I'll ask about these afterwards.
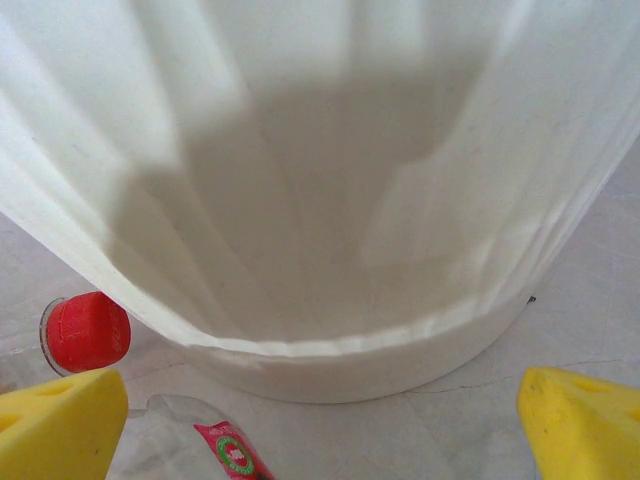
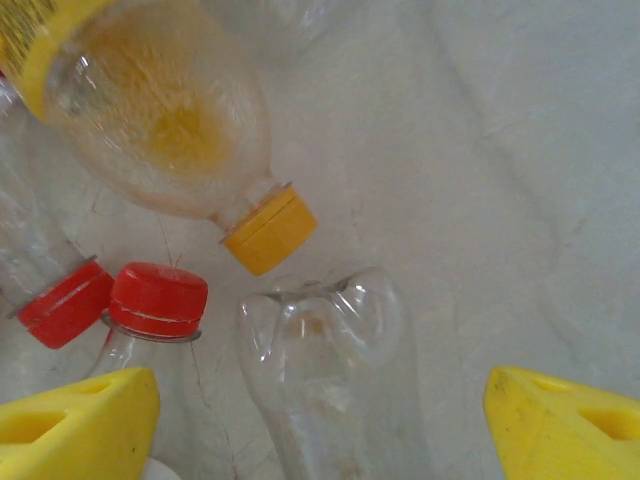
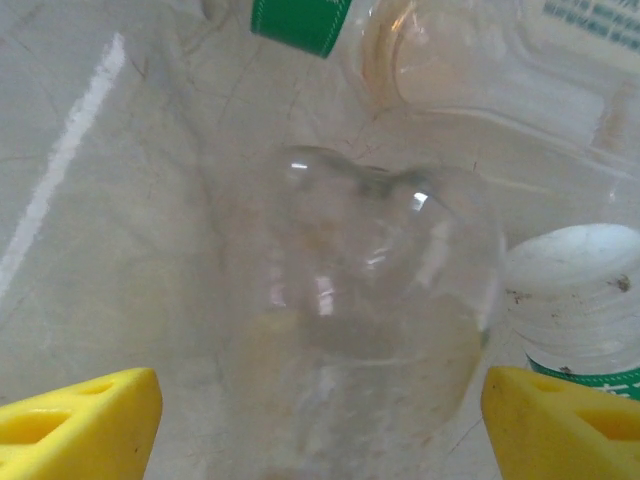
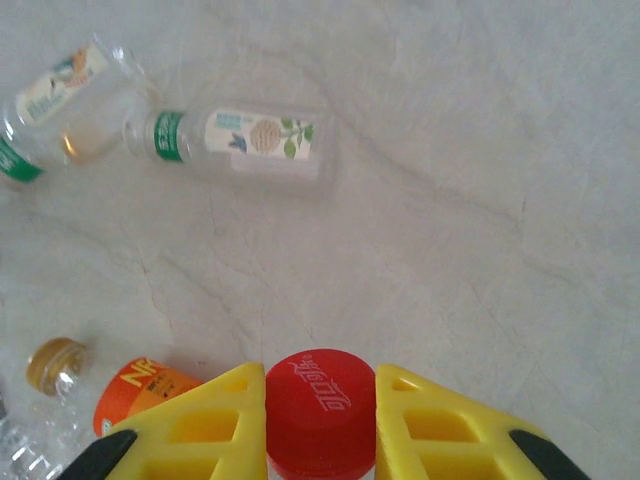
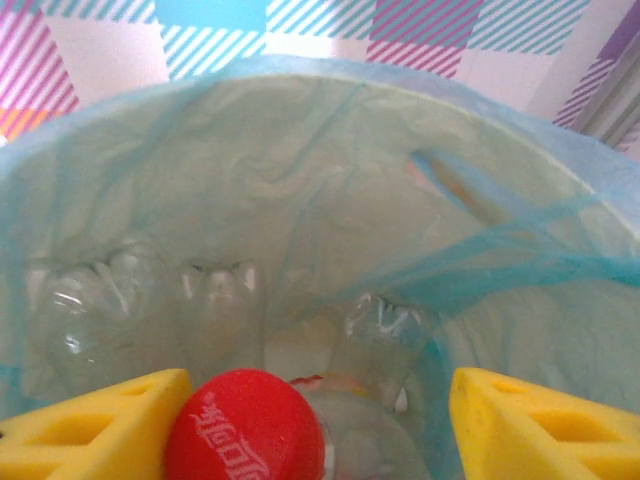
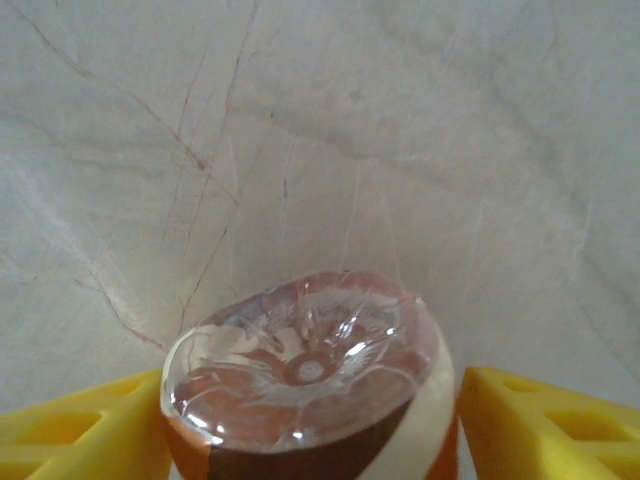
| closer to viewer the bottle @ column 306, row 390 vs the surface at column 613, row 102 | bottle @ column 306, row 390 |
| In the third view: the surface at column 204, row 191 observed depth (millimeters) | 116 |
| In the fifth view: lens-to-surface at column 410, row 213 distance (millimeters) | 254 |
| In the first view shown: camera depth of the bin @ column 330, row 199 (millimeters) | 63 |
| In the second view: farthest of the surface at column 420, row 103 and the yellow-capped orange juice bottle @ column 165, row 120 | surface at column 420, row 103 |
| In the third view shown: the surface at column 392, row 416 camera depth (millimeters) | 139 |
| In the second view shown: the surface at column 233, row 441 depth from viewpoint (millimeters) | 171 |
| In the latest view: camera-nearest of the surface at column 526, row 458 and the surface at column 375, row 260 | surface at column 526, row 458 |
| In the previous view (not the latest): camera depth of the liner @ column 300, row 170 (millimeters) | 248 |
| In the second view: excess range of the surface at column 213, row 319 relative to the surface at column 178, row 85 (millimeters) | 55 |
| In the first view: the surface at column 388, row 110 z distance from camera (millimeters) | 52 |
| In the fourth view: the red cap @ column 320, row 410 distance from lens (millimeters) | 77 |
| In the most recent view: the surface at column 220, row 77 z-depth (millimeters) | 101 |
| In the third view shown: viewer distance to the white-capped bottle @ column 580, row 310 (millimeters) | 99 |
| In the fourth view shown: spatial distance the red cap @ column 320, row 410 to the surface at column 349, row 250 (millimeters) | 238 |
